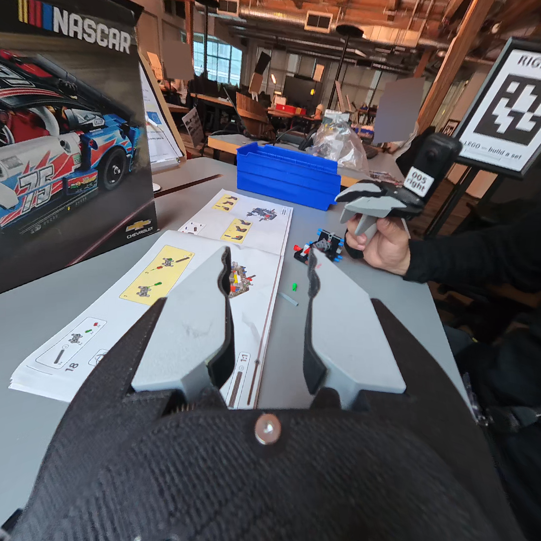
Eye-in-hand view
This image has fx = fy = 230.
Which one is more in the foreground, the point at (238,198) or the point at (120,83)?
point at (120,83)
Does the point at (112,6) appear closer to the camera than the point at (388,294) in this picture? Yes or no?
Yes
Guess how far the point at (153,270) is from the lens. Report lengths in centimeters. A rough figure will do. Number only.
30
distance camera the point at (383,245)
Report lengths in centimeters. A rough figure will do. Number only.
37
What is the depth value of the point at (119,283), in centimeters? A rough figure will do. Number only.
28
What's the straight distance from the point at (153,270) over to the point at (120,83), in centimeters? A rough figure will do. Number only.
22
